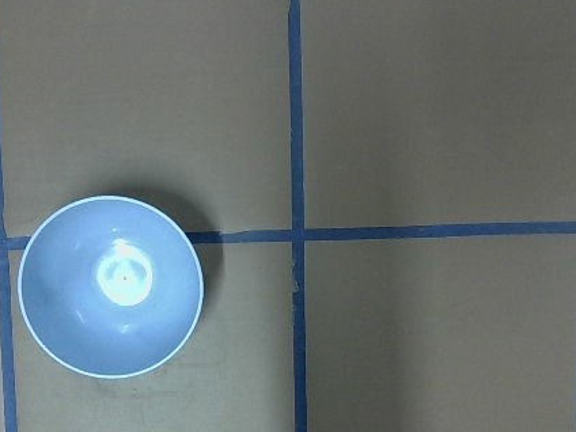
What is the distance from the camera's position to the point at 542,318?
0.533 m

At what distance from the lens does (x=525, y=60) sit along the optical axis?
51.6 cm

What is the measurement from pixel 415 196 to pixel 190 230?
183 mm

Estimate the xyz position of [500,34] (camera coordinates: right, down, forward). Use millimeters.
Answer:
(167, -142, 513)

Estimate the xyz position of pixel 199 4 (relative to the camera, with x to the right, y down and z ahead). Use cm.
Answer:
(-6.9, -16.3, 49.6)

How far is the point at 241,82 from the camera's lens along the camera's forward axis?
1.651ft

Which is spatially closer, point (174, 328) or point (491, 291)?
point (174, 328)

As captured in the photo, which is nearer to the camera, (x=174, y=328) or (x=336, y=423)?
(x=174, y=328)

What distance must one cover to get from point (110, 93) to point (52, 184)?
0.282ft

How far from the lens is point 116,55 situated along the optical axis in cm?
49.5

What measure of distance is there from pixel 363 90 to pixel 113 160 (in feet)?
0.675

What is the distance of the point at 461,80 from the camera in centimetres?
51.4

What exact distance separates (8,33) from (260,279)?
273 mm

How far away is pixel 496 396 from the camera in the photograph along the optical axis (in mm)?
535

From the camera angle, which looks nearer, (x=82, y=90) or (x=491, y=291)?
(x=82, y=90)

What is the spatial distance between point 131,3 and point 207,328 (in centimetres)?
26.2

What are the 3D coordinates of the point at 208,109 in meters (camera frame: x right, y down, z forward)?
(-0.063, -0.084, 0.504)

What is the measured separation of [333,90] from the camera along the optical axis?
1.667ft

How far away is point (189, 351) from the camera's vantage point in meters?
0.517

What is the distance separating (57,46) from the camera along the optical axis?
0.491m

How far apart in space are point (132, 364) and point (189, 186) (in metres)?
0.146
